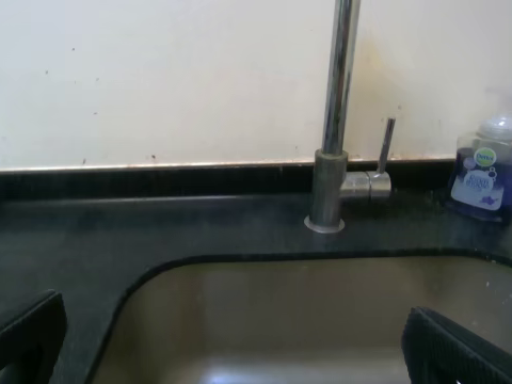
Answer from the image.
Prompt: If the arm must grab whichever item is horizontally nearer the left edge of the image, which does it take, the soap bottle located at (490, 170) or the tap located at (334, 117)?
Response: the tap

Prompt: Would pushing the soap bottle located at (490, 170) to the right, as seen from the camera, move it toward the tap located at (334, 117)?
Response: no

